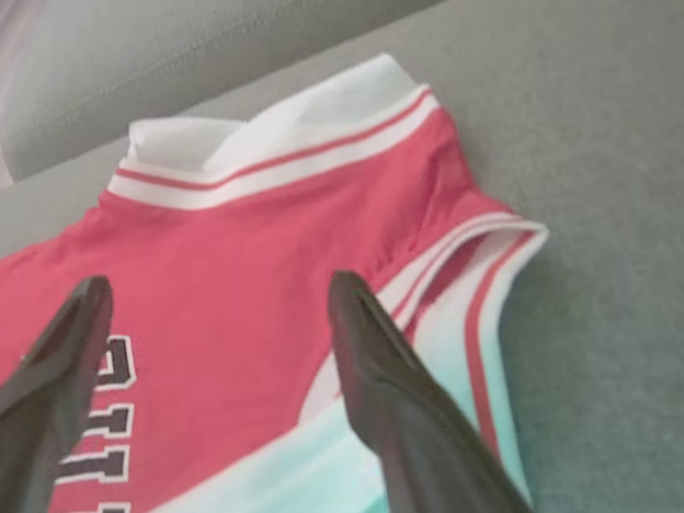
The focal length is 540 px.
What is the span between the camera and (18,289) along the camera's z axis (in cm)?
25.8

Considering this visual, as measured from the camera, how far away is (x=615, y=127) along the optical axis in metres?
0.203

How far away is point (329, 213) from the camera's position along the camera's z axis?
0.207 metres

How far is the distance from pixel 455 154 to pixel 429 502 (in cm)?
15.1

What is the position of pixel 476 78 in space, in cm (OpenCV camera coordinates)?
(5.5, -7.5, 24.4)

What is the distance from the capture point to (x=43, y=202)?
32.4 centimetres

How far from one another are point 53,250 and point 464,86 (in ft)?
0.700

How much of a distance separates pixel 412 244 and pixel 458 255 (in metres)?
0.019

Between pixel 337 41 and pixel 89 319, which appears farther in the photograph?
pixel 337 41

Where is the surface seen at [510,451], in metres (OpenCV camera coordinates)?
(0.039, 0.047, 0.142)

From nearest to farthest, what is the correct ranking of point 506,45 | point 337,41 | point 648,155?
1. point 648,155
2. point 506,45
3. point 337,41

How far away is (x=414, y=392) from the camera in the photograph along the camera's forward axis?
3.33 inches

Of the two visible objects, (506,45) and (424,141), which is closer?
(424,141)

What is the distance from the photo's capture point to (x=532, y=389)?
0.520ft

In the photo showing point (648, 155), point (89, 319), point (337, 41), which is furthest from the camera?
point (337, 41)

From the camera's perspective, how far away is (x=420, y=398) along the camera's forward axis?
0.084 metres

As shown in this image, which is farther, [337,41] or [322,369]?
[337,41]

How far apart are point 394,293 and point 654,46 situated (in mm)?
139

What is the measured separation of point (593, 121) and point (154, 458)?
190 mm

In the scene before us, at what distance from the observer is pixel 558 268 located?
17.7cm

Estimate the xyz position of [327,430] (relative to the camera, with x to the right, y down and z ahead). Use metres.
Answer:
(-0.004, 0.047, 0.148)

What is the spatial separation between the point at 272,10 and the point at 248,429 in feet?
1.262

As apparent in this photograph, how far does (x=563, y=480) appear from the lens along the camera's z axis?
144 millimetres
